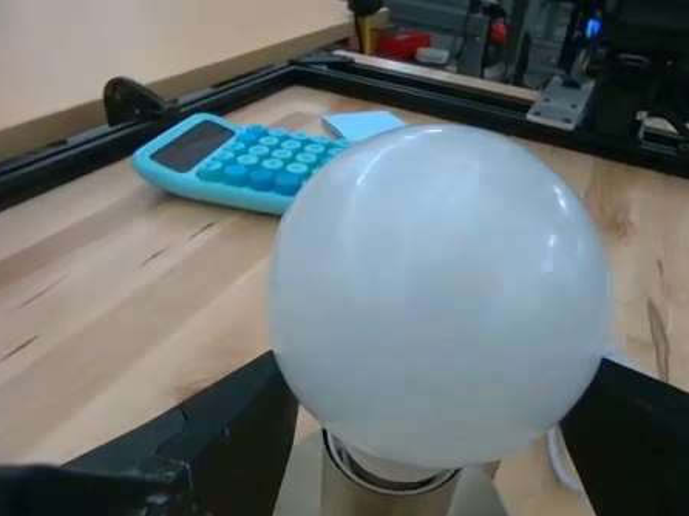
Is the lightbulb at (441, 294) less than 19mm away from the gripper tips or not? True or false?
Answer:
false
